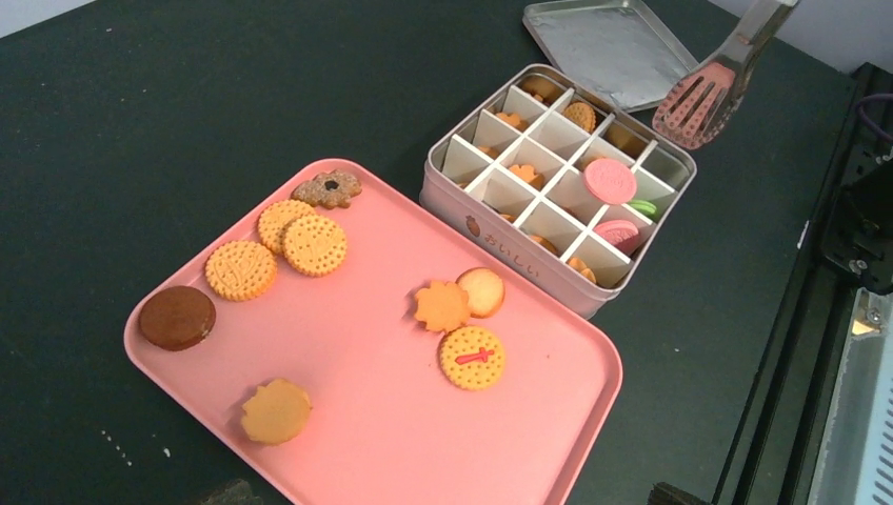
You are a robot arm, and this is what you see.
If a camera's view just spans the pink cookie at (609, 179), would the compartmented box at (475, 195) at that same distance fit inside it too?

No.

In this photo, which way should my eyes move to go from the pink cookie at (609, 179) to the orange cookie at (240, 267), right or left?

Left.

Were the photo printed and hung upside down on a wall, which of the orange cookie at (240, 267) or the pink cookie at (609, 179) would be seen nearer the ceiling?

The orange cookie.

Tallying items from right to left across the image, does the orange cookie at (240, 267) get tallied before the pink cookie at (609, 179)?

No.

